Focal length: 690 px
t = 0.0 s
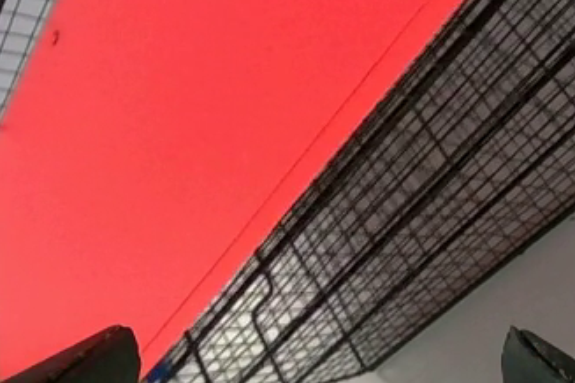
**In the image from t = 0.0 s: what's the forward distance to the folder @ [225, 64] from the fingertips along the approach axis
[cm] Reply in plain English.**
Only counting the approach direction, the folder @ [225, 64] is forward of the fingertip plane by 11.8 cm.

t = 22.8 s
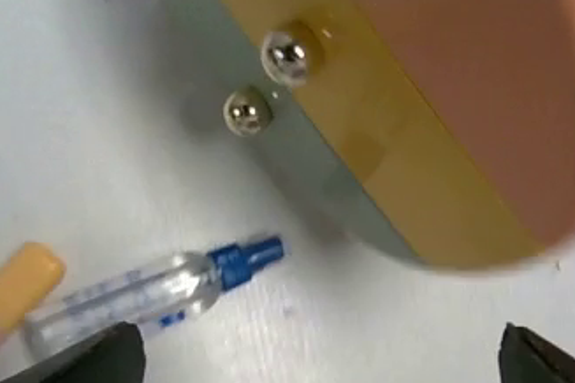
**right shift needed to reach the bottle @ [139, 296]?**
No.

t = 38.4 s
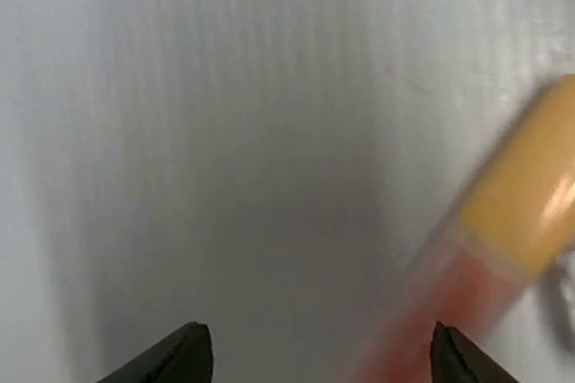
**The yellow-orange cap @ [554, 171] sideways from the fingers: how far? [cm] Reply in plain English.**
Seen from the wrist camera, the yellow-orange cap @ [554, 171] is offset from the fingertips by 5.0 cm to the right.

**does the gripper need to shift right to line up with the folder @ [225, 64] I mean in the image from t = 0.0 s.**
No.

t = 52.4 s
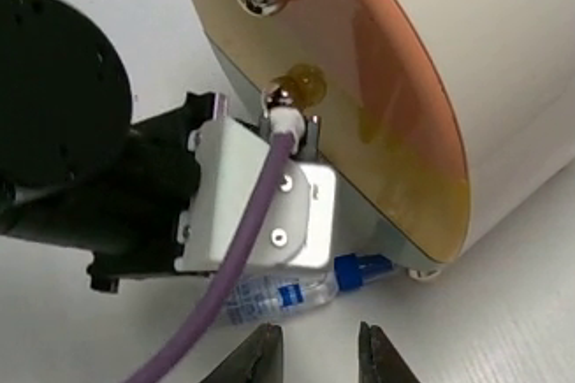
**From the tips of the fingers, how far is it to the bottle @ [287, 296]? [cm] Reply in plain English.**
The gap between the jaw tips and the bottle @ [287, 296] is about 28.0 cm.

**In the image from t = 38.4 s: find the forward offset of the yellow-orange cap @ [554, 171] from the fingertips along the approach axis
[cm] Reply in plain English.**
Along where the gripper points, the separation between its tips and the yellow-orange cap @ [554, 171] is 2.8 cm.

